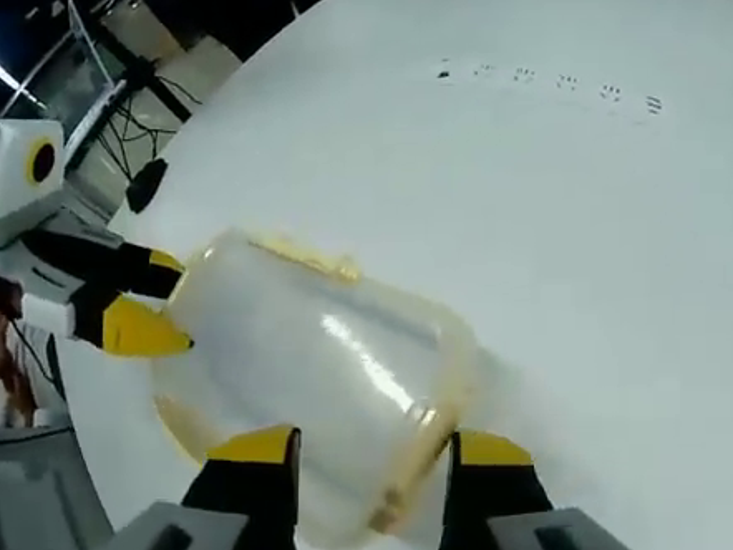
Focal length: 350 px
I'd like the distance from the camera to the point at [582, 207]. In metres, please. 0.210m
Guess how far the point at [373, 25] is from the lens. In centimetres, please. 53.1cm
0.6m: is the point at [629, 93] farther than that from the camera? no
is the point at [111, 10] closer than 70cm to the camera no
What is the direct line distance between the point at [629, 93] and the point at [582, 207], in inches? 6.6in
